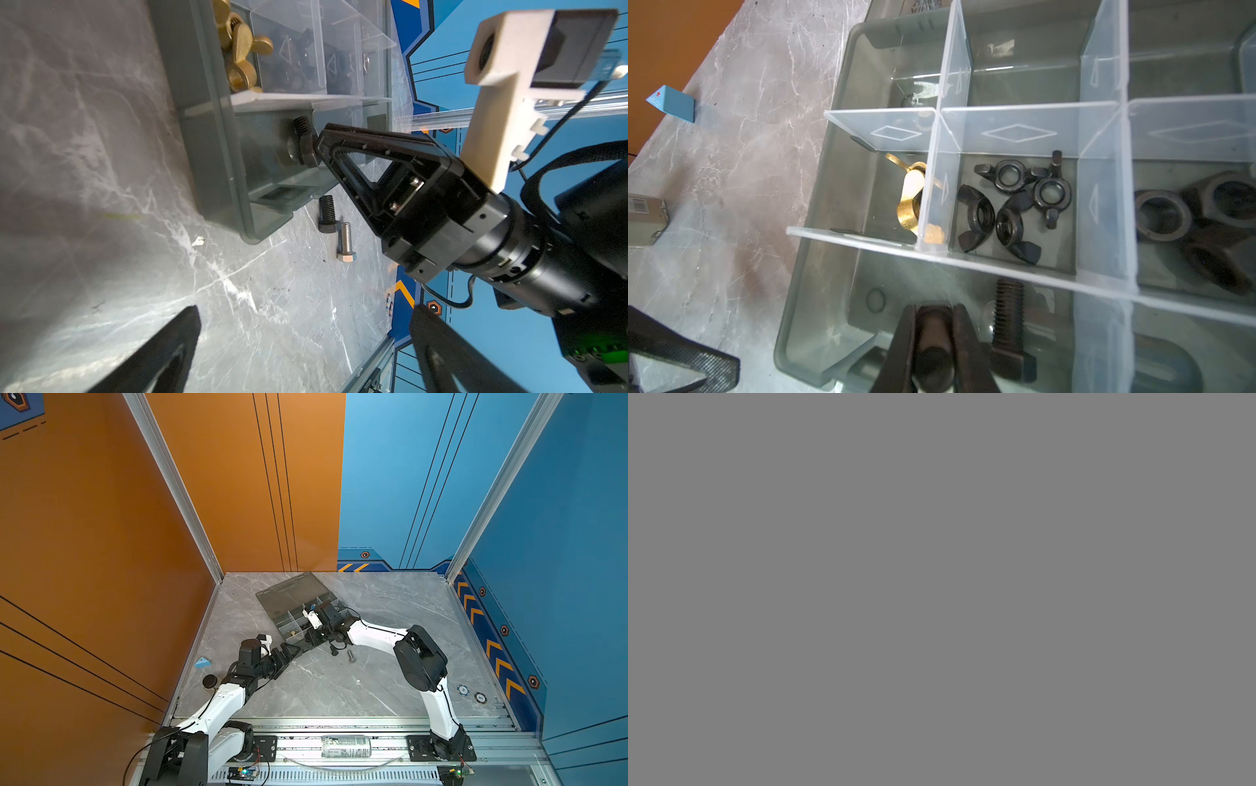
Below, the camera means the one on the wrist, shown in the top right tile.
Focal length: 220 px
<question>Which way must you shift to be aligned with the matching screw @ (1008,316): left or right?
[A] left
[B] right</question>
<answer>[B]</answer>
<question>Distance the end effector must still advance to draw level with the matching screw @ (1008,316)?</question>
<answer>0.4 inches</answer>
